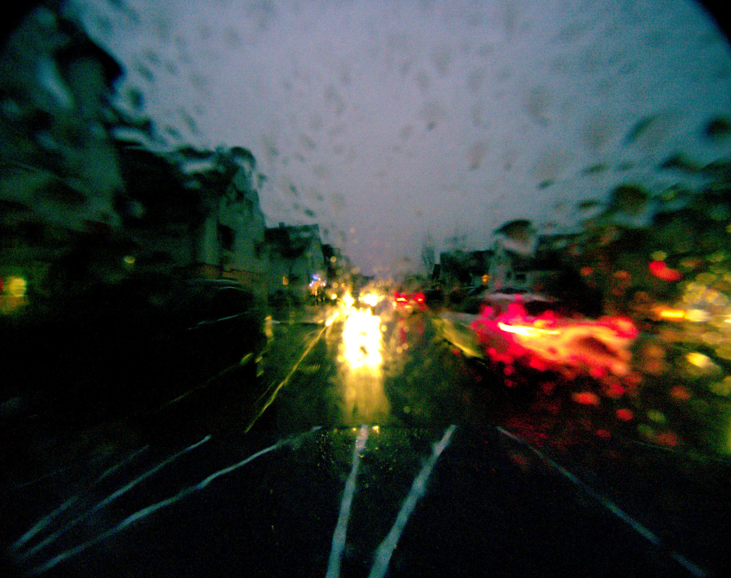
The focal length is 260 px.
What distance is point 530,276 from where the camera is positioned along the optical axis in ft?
112

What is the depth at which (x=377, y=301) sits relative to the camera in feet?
66.6

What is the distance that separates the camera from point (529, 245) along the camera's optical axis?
3662cm

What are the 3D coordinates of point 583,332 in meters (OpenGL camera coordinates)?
(2.78, -0.56, -3.34)

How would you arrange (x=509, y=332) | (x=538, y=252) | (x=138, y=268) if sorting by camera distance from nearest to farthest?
1. (x=509, y=332)
2. (x=138, y=268)
3. (x=538, y=252)

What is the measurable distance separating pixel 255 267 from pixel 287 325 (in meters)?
7.17

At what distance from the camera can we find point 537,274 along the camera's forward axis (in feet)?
112

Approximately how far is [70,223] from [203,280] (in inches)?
238

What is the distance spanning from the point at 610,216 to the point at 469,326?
20.5 ft

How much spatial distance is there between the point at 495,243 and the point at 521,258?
580 cm

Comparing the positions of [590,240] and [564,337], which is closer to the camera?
[564,337]

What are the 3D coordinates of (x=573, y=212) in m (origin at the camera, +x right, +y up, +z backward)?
(6.31, 2.31, -8.02)

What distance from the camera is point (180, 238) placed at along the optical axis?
39.2 feet

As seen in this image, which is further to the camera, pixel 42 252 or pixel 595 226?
pixel 595 226

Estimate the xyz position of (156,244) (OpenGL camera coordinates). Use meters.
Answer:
(-9.54, 2.02, -11.94)

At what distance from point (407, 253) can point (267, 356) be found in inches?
1372

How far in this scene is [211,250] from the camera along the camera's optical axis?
1245 centimetres

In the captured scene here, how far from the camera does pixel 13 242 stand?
5.09 metres

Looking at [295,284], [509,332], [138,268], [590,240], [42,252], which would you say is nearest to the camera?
[509,332]

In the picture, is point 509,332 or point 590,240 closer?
point 509,332

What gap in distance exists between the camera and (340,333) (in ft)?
34.5

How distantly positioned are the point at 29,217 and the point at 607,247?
13.5m

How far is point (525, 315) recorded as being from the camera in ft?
13.4
